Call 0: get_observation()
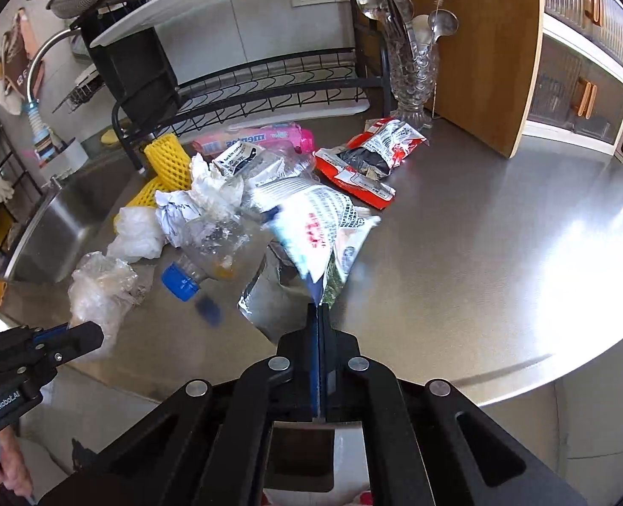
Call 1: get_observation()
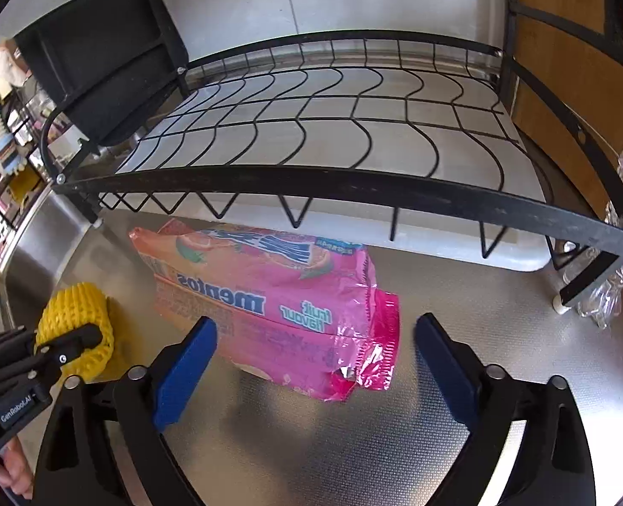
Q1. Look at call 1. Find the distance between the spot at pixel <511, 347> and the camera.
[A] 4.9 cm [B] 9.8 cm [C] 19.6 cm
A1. [B]

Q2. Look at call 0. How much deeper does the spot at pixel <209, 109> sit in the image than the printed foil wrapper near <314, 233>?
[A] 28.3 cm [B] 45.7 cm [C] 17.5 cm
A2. [C]

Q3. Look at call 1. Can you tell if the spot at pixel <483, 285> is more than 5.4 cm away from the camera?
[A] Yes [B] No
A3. [A]

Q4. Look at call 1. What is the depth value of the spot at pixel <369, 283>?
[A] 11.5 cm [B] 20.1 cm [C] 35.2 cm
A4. [A]

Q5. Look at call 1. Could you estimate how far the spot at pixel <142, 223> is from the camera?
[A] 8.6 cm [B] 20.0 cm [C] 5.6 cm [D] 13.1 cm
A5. [B]

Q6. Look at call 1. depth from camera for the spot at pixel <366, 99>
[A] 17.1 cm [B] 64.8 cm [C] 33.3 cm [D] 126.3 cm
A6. [A]

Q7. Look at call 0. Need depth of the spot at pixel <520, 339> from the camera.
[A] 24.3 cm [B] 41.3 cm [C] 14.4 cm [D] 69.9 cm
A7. [C]

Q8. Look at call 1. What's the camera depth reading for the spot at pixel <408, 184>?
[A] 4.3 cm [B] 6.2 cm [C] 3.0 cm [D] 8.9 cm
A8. [B]

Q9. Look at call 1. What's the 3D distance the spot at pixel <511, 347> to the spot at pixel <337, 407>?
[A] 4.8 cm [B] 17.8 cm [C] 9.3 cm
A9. [C]

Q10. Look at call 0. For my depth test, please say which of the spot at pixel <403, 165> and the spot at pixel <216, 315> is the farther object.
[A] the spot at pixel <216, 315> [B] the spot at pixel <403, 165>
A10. [B]

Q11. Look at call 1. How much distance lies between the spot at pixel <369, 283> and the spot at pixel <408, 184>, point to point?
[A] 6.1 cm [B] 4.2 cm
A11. [A]

